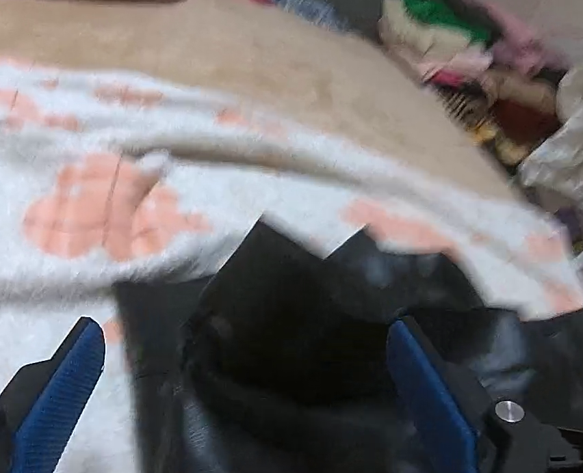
How far back from the lens is pixel [509, 99], in inches?
61.5
When you look at this photo, can you tell me which of the two, pixel [5, 163] or pixel [289, 11], is positioned farther away from the camera that took it?
pixel [289, 11]
How far is pixel [205, 183] away from pixel [2, 195], in inches?
6.8
Does pixel [205, 183] appear deeper in the image than pixel [2, 195]?
Yes
Pixel [540, 254] vs pixel [501, 258]: is the first one farther from the camera?
Yes
How far is pixel [5, 163] away from pixel [540, 254], in inches?
30.9
Measure the straight-line distance from pixel [501, 258] to pixel [509, 99]. I need it in inches.
52.2
